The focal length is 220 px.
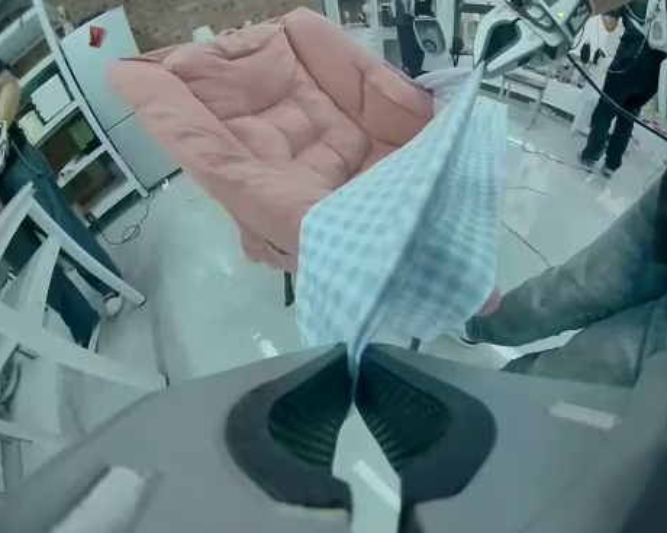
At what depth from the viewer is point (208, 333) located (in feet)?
2.79

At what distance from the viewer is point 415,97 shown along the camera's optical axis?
46.1 centimetres

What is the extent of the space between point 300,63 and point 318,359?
747 mm

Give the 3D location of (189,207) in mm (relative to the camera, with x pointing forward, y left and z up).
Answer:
(1351, 1014, 383)

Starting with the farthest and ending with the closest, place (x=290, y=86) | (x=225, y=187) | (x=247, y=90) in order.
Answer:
(x=290, y=86) > (x=247, y=90) > (x=225, y=187)

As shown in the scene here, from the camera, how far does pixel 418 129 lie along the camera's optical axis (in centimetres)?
49.6

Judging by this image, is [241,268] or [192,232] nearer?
[241,268]

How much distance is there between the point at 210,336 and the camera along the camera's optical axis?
84.0 centimetres

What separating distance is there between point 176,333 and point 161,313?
0.17 m

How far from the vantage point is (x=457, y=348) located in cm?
67.9

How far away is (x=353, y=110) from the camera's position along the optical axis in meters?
0.55

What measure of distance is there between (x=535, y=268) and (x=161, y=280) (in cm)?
183.5

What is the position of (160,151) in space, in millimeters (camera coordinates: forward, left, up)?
(1475, 1533, 946)

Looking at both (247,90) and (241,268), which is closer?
(247,90)

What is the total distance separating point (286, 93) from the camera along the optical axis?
476 millimetres

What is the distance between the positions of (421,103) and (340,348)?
2.065 ft

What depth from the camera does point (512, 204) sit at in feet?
3.05

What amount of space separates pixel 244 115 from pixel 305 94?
201 mm

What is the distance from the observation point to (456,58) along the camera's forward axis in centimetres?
187.4

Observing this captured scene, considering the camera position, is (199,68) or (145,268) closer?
(199,68)

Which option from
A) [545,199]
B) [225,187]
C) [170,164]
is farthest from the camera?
[170,164]

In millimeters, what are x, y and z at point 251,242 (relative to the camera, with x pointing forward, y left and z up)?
(529, 205, 57)

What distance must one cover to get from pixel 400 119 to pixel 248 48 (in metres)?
0.44
